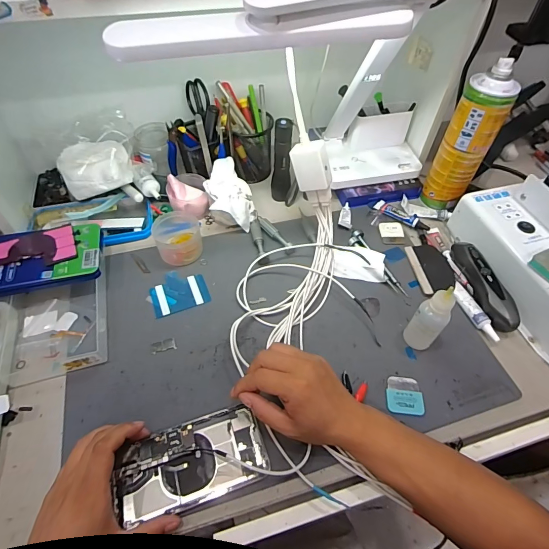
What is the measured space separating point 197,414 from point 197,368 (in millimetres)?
54

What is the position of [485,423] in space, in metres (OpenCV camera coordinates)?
(0.235, 0.166, 0.395)

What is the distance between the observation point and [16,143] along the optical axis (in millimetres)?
563

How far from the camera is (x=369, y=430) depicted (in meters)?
0.34

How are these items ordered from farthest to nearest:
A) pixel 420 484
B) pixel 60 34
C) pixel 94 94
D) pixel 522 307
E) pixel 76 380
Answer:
pixel 94 94, pixel 60 34, pixel 522 307, pixel 76 380, pixel 420 484

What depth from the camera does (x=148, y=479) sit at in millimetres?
351

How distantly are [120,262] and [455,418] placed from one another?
1.569ft

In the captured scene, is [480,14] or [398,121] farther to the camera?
[398,121]

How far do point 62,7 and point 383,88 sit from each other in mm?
521

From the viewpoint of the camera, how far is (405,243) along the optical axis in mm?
550

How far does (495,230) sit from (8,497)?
64.5 cm

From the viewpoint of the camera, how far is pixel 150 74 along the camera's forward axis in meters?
0.65

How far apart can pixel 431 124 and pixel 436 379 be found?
0.40 meters

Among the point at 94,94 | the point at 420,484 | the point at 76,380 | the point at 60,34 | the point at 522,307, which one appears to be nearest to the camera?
the point at 420,484

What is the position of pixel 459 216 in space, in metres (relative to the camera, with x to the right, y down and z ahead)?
(0.283, -0.089, 0.544)

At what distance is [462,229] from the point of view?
0.54 meters

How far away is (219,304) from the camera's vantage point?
476 mm

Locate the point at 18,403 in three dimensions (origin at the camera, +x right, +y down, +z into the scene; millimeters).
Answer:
(-288, 146, 401)

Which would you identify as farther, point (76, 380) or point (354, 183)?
point (354, 183)

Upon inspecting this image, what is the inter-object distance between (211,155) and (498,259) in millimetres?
446

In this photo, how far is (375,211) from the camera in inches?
23.17

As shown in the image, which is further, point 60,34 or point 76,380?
point 60,34

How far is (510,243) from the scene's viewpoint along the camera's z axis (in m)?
0.47
